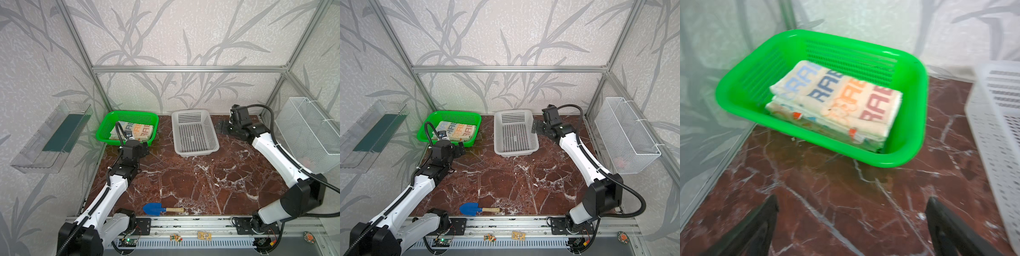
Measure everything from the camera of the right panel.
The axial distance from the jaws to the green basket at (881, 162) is 9.9 centimeters.
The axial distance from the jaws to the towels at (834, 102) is 24.6 centimeters.
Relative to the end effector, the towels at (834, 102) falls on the left.
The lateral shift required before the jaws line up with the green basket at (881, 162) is 4.4 centimeters right.
